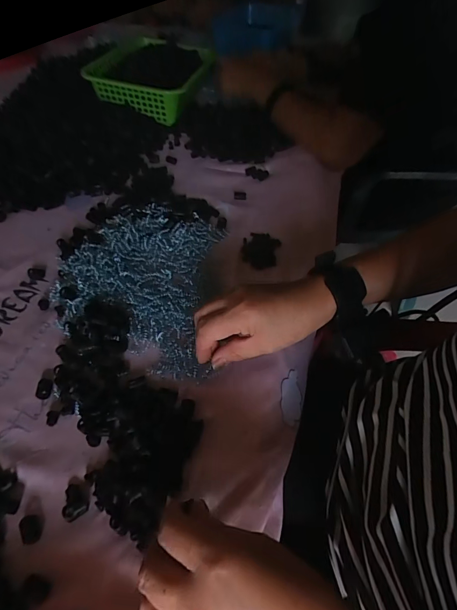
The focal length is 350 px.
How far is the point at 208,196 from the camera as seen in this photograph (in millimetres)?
583

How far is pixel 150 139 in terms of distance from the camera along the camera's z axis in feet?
2.21

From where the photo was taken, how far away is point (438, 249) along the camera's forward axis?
0.36 meters

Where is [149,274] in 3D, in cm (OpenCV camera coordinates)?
(-10.7, -4.1, 47.4)

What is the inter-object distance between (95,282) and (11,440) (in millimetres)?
194

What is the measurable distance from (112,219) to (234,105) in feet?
1.28

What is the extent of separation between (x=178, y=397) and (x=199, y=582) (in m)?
0.18

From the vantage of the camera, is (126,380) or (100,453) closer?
(100,453)

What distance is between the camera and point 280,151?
2.118 ft

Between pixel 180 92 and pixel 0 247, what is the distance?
0.42 m

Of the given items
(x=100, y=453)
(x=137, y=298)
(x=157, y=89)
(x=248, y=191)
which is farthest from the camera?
(x=157, y=89)

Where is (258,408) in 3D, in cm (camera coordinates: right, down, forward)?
(3.1, 10.8, 36.6)

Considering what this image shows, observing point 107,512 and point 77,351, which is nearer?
point 107,512

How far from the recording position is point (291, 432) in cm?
37.4

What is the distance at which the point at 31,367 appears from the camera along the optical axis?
0.39 metres

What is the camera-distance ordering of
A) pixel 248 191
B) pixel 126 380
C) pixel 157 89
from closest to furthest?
1. pixel 126 380
2. pixel 248 191
3. pixel 157 89

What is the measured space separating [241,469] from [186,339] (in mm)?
152

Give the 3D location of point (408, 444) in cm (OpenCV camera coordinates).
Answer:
(15.1, 11.7, 29.5)

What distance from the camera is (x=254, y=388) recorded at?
0.38 meters

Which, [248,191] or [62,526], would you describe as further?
[248,191]

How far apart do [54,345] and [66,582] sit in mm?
228

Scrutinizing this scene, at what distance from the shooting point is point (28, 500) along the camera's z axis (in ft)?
1.02

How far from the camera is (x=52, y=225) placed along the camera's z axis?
0.54 m
